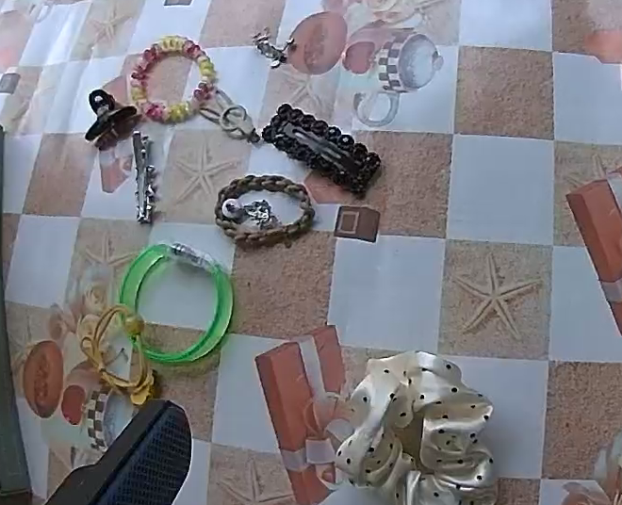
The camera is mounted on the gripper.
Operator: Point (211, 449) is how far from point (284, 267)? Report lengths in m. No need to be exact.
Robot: Straight line: 0.12 m.
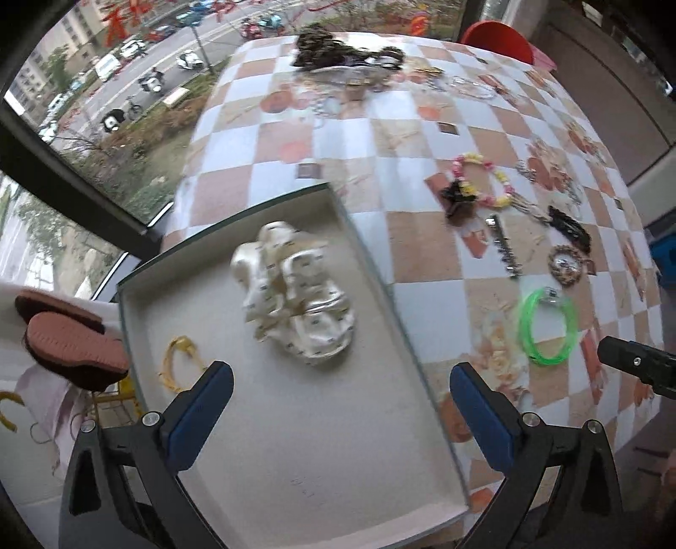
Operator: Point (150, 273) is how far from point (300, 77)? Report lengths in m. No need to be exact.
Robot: Straight line: 0.32 m.
